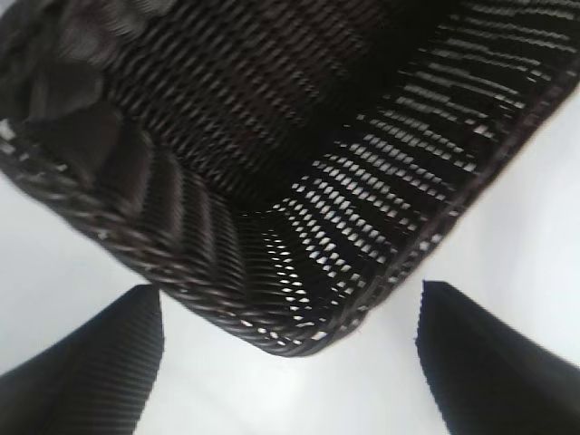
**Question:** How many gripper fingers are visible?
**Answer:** Two gripper fingers are visible.

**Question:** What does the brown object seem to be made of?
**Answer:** It seems to be made of woven strands, like wicker or a plastic imitation of it.

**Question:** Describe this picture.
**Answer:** A dark brown woven basket sits on a pale white surface, with dark gripper fingers reaching in from the bottom corners.

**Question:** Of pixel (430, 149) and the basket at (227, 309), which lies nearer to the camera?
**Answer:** The basket at (227, 309).

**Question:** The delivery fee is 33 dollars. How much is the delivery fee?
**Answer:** The delivery fee is 33 dollars.

